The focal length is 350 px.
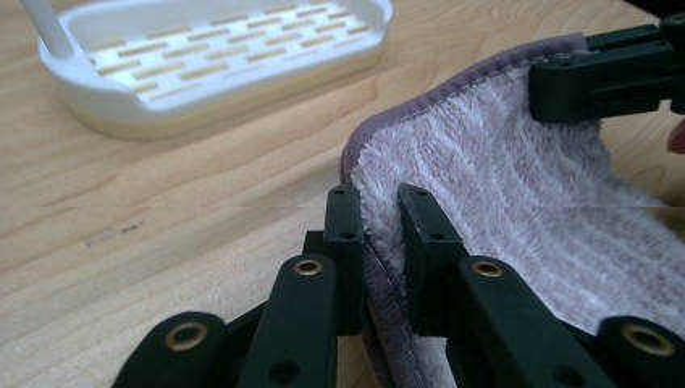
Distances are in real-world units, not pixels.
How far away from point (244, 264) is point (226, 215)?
21mm

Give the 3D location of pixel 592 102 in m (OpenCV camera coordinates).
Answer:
(0.083, -0.031, 0.116)

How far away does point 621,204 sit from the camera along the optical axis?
14.9 cm

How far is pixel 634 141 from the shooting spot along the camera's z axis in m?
0.202

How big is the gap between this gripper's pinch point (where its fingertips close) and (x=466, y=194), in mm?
33

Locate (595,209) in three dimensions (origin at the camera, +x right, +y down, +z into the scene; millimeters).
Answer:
(102, 6, 141)

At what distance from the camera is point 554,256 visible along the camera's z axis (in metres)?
0.121

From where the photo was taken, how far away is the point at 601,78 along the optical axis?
11.3cm

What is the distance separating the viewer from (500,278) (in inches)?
2.57

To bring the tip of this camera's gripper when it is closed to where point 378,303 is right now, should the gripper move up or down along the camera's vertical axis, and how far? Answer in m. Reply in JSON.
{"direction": "down", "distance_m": 0.019}

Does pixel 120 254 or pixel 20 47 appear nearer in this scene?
pixel 120 254

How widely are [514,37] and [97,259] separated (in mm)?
288

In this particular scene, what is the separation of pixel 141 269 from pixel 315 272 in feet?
0.248

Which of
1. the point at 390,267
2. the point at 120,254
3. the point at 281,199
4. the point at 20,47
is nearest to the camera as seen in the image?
the point at 390,267

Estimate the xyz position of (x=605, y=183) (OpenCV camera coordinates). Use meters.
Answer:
(0.114, -0.005, 0.151)

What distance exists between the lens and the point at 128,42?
161 millimetres

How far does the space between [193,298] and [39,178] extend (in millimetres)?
75

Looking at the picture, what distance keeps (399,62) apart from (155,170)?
14.8 cm

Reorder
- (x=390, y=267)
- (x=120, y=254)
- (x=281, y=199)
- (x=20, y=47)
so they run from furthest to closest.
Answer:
(x=20, y=47) > (x=281, y=199) > (x=120, y=254) > (x=390, y=267)

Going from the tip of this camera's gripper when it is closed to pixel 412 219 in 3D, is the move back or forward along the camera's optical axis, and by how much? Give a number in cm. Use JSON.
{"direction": "back", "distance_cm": 3.1}

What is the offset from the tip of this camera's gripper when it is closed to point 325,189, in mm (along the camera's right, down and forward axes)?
(-17, -9, 31)

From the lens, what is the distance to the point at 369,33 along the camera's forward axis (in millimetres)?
196

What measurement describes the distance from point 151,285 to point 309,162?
0.247ft

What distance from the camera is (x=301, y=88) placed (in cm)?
17.8

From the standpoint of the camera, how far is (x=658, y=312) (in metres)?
0.111

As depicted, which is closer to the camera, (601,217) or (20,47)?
(601,217)

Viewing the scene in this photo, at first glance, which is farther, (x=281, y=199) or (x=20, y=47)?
(x=20, y=47)
